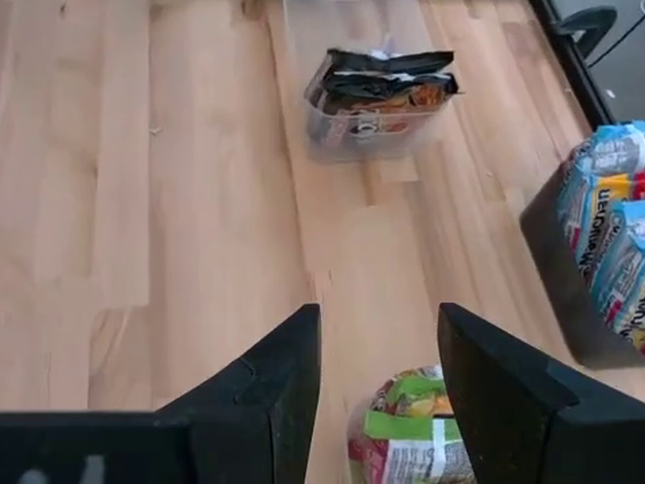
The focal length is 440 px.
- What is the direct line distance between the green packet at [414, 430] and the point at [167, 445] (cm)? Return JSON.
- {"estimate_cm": 24.0}
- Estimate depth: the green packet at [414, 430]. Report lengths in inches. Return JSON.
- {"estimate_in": 9.7}
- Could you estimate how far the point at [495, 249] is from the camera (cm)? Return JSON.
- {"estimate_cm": 44.5}
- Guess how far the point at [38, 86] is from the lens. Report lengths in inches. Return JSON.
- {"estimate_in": 17.8}
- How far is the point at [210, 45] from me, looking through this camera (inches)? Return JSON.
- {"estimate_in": 20.0}
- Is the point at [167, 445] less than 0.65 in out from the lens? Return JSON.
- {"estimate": false}
